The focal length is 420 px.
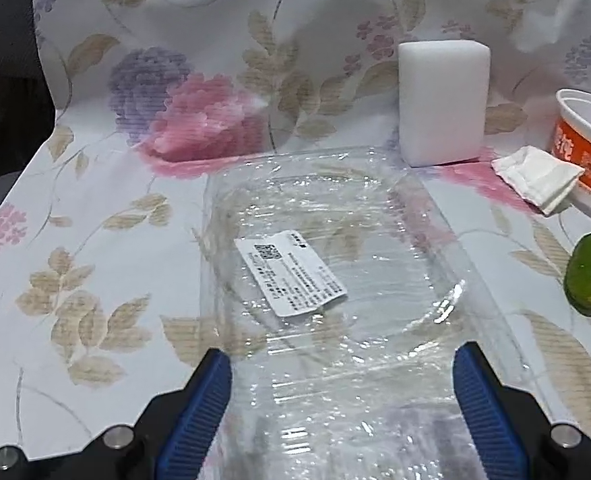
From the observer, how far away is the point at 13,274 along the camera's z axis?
0.757 feet

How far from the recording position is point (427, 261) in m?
0.232

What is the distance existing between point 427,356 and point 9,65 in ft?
1.368

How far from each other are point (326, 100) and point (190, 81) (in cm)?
11.3

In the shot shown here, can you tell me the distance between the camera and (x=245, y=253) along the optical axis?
0.229 meters

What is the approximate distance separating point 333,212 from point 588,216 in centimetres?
22.1

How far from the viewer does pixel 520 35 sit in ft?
0.935

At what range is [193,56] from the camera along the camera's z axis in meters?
0.302

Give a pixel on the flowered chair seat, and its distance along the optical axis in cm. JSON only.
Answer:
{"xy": [73, 311], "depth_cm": 21.2}

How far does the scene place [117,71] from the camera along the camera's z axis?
309 millimetres

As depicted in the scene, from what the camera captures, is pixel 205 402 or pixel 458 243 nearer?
pixel 205 402

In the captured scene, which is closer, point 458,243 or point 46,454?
point 46,454

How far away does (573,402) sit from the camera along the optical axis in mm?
157

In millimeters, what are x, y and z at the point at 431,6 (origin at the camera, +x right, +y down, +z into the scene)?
(101, -184, 275)

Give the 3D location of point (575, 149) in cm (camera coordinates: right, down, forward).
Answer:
(22.3, -7.6, 27.4)

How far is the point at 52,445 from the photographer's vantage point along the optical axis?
5.97 inches

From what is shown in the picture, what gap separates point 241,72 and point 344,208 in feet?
0.449

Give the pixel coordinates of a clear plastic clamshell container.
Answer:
(342, 311)

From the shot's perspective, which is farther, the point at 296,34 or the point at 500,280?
the point at 296,34

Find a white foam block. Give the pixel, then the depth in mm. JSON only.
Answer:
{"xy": [443, 102], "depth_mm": 297}
